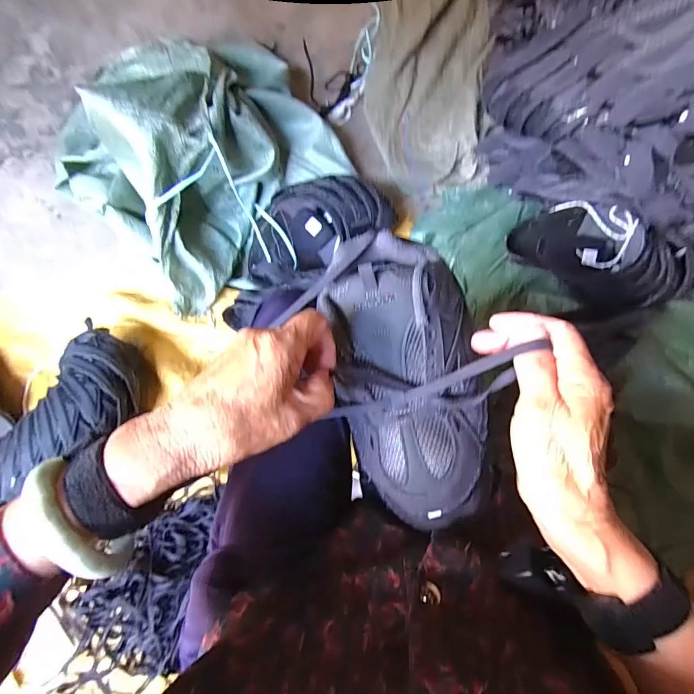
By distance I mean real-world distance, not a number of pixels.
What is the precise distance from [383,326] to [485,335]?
79mm

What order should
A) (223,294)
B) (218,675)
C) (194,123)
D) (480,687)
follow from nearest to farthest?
(480,687), (218,675), (194,123), (223,294)

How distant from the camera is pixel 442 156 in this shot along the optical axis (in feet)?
3.07

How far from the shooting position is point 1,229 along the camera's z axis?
3.015 ft

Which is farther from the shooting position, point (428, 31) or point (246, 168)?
point (428, 31)

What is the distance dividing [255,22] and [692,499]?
1511mm

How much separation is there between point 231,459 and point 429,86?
43.15 inches

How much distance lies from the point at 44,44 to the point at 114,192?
2.085 feet

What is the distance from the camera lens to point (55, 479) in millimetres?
208

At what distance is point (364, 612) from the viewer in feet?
0.83

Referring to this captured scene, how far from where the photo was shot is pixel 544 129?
767mm

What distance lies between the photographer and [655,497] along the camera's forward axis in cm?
76.6

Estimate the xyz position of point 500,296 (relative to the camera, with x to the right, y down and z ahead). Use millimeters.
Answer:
(328, -109, 839)

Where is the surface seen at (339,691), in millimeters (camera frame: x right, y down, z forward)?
(-4, 181, 206)

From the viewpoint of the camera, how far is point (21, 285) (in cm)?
89.6

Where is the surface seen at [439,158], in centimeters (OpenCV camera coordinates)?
(22.0, -45.2, 93.7)

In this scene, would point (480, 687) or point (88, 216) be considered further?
point (88, 216)

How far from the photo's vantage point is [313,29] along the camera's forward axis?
1036 millimetres

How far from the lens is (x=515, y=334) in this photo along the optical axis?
0.925ft

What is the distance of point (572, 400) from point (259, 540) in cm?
27.6

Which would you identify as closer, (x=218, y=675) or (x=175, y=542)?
(x=218, y=675)

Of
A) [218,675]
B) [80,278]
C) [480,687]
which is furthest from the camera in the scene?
[80,278]

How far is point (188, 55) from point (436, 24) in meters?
0.65
